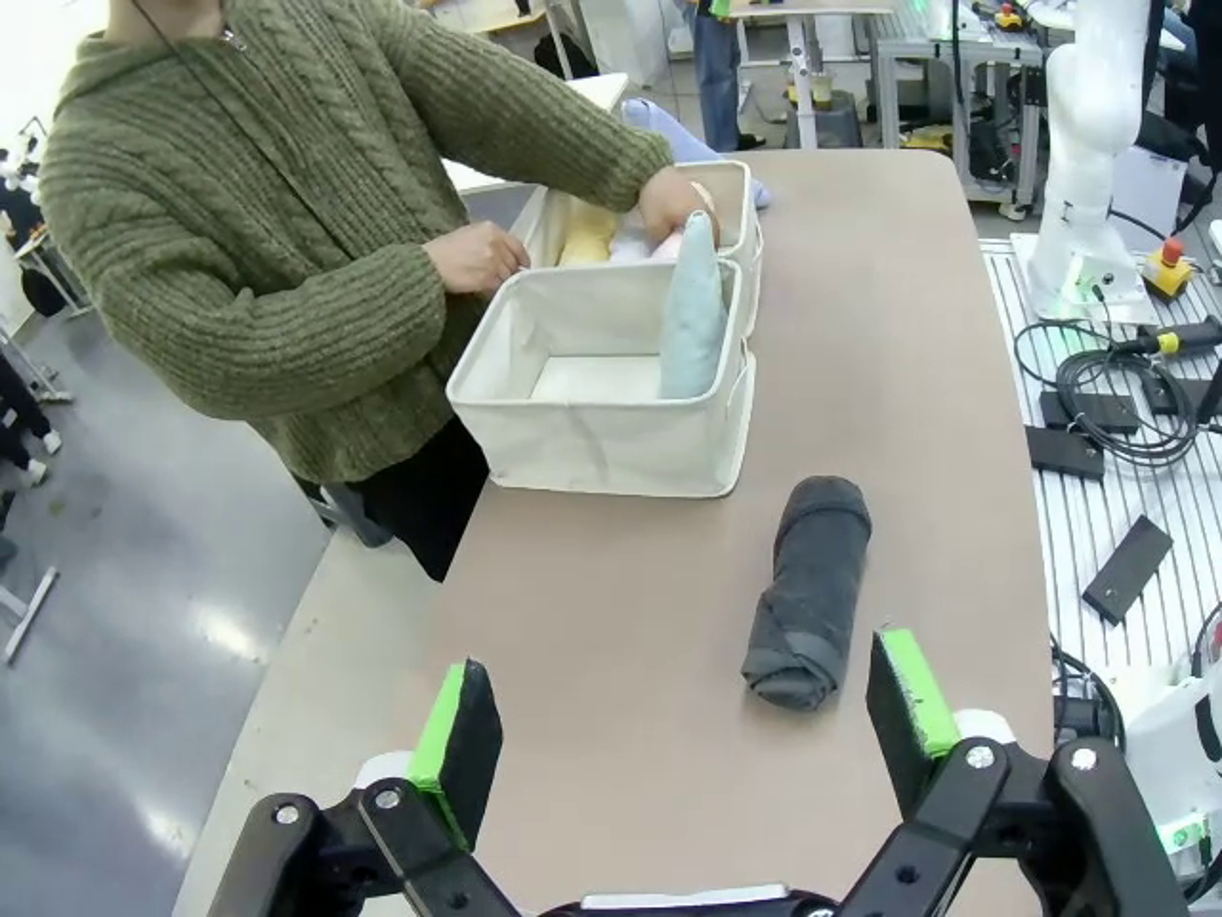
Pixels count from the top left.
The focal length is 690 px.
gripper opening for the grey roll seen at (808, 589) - 0.075 m
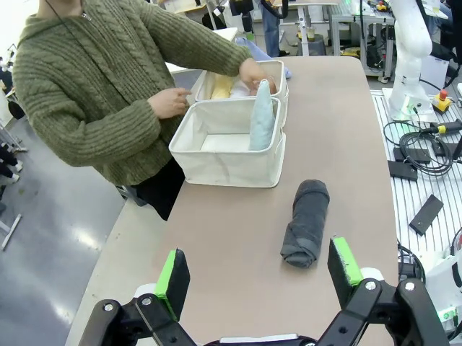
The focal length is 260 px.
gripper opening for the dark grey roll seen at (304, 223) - 0.072 m
